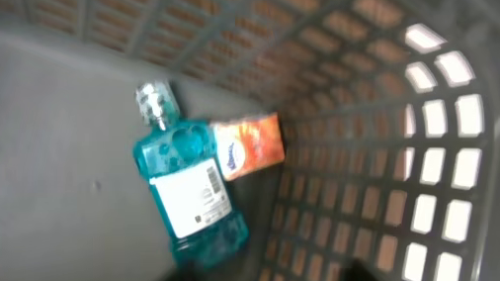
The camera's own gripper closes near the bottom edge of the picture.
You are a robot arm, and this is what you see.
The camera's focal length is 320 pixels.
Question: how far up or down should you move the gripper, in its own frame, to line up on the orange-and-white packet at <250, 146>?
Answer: 6.0 centimeters down.

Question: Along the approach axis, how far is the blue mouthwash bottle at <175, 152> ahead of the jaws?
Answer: 19.0 centimeters.

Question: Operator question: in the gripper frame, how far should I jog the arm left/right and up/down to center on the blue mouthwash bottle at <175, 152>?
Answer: 8.3 centimeters left, 4.7 centimeters down.

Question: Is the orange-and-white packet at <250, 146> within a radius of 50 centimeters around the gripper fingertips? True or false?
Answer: True.

